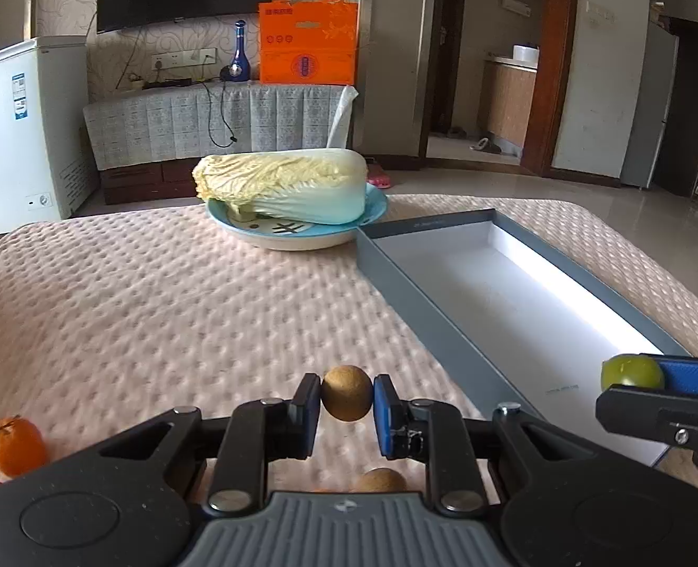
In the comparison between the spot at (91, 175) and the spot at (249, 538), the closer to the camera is the spot at (249, 538).
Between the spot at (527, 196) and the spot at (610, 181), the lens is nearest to the spot at (527, 196).
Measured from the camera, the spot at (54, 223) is 44 cm away.
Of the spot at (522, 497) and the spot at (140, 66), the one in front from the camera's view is the spot at (522, 497).
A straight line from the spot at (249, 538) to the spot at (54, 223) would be 57 cm long.
